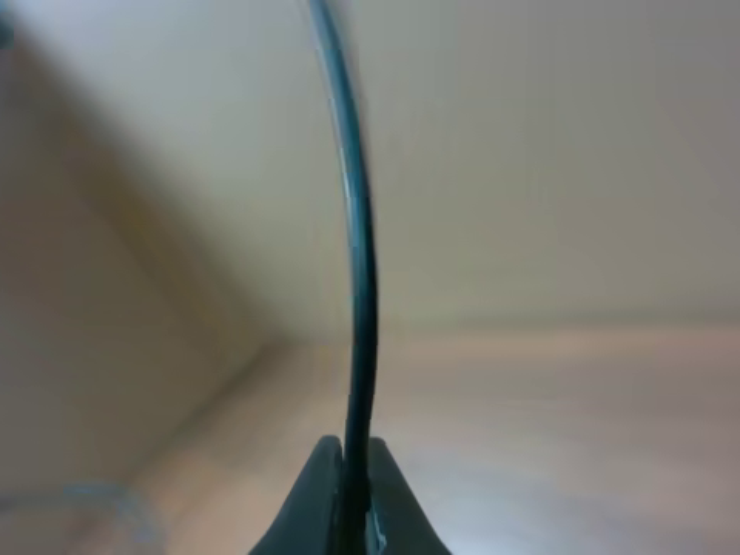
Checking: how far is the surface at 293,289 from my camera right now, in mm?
883
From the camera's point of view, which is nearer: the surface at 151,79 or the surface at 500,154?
surface at 500,154
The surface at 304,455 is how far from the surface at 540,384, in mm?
289
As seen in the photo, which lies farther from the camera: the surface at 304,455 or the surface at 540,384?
surface at 304,455
